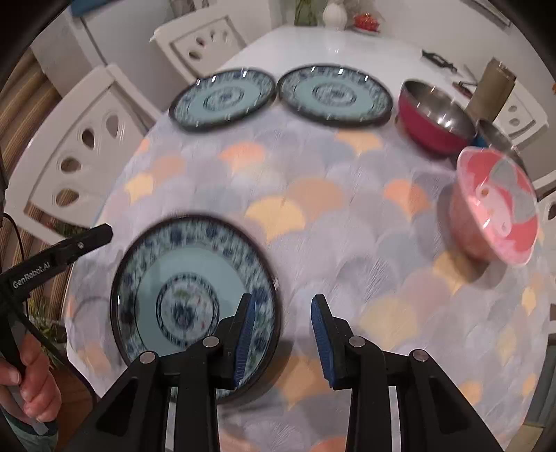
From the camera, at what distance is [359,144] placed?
22.3 cm

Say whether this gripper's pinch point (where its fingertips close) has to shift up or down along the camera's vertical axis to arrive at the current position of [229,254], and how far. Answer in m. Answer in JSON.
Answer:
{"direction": "up", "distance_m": 0.030}

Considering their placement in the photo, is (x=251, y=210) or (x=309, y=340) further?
(x=251, y=210)

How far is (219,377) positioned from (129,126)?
49.6 cm

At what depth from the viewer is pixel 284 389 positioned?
14.8cm

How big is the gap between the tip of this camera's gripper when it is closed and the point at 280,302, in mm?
42

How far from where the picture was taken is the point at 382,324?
0.520 ft

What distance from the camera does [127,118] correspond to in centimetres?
30.8

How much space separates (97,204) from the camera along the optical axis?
302 mm

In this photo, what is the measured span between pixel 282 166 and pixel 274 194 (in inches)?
1.47

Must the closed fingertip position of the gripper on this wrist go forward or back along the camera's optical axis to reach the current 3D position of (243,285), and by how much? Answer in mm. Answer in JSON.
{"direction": "forward", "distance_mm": 44}

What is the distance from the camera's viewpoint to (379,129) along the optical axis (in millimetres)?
231

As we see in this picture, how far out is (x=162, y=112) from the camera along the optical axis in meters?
0.372

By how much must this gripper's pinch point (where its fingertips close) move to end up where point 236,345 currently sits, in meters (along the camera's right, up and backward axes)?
(-0.018, -0.002, 0.052)

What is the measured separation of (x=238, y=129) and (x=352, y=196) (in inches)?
6.68

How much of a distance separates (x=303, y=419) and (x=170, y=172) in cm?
30.0

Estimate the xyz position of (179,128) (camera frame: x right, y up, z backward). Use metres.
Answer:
(-0.150, 0.176, -0.261)

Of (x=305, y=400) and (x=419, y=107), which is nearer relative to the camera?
(x=305, y=400)

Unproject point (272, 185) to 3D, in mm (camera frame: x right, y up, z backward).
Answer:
(-8, 61, -211)

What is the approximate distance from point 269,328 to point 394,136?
272 millimetres

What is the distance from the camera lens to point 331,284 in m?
0.175

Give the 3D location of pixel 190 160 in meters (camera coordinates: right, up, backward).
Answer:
(-0.111, 0.106, -0.235)

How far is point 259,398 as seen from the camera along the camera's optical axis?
147mm

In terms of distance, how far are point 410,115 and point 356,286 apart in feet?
0.705

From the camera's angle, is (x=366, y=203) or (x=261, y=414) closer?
(x=261, y=414)
